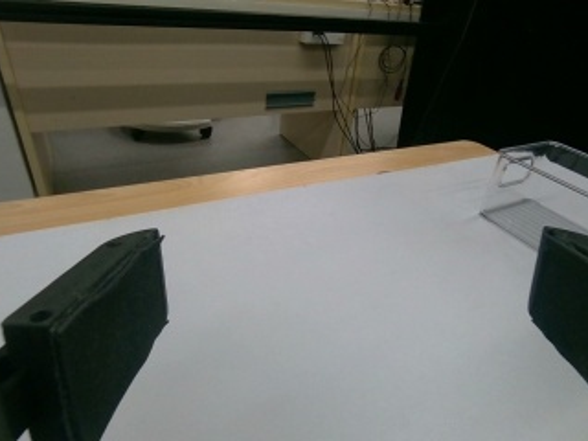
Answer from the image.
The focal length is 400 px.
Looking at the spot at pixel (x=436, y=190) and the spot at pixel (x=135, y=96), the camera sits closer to the spot at pixel (x=436, y=190).
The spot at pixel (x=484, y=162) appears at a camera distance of 555 mm.
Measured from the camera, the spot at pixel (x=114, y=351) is 72 mm away.
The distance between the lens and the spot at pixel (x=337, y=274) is 323 mm.
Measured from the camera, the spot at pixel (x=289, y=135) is 2149 mm away.
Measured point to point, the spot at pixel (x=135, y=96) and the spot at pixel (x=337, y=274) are 1215 mm apart.
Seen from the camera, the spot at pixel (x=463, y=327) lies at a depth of 282 mm.
